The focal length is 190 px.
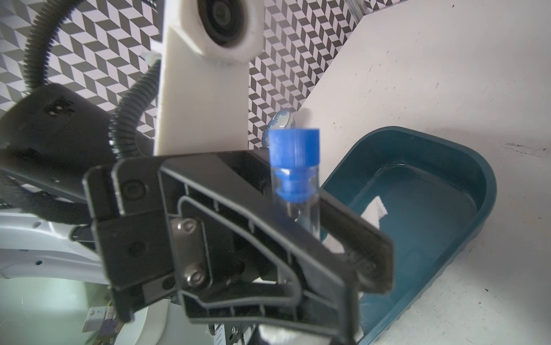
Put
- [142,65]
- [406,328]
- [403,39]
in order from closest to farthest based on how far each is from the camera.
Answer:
[406,328], [403,39], [142,65]

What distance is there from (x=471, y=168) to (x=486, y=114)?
114mm

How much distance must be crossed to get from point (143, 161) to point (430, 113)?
35.9 centimetres

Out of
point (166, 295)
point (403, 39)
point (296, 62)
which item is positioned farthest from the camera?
point (296, 62)

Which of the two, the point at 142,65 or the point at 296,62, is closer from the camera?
the point at 142,65

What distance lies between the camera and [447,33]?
0.340 meters

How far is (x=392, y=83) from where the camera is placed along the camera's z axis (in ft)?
1.228

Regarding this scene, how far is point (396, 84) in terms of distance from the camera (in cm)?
36.6

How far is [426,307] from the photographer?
7.79 inches

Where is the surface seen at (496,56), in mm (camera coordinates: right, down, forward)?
(287, -158, 263)

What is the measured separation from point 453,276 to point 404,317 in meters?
0.064

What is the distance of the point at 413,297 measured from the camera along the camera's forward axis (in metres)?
0.161

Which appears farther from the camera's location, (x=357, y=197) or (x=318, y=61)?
(x=318, y=61)

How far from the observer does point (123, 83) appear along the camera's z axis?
451 mm

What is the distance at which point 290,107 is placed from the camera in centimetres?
63.1

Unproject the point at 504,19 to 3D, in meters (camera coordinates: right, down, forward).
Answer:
(0.317, -0.220, 0.281)

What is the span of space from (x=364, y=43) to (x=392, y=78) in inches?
7.76

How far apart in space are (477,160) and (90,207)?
0.263 meters

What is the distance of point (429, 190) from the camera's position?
0.242 metres

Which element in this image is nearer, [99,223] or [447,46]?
[99,223]

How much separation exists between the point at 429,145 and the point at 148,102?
248 mm

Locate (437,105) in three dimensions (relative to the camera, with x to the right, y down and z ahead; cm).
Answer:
(22.6, -10.5, 29.0)

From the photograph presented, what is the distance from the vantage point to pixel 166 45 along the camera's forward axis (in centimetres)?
8.3
